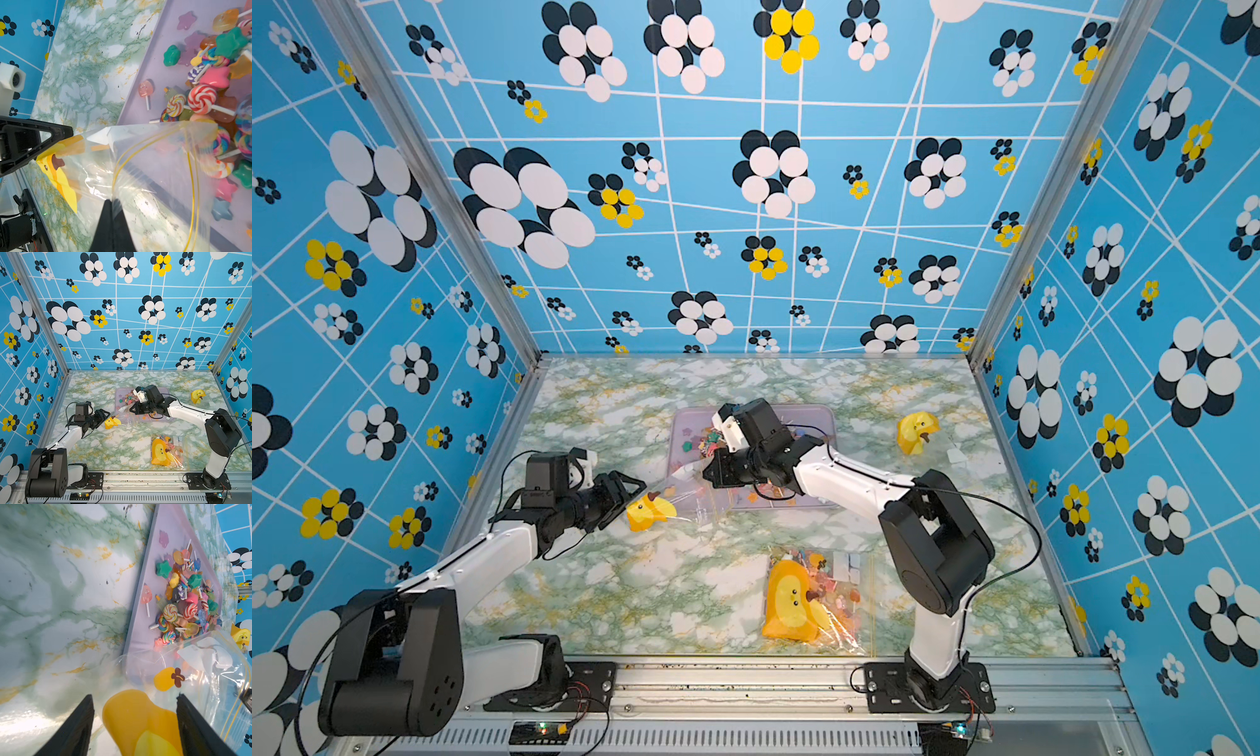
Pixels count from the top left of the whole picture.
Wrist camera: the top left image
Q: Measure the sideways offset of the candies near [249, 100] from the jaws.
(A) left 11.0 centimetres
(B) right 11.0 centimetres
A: (B) right 11.0 centimetres
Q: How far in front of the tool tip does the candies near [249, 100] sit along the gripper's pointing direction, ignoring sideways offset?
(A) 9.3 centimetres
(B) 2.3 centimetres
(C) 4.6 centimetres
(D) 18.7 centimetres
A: (C) 4.6 centimetres
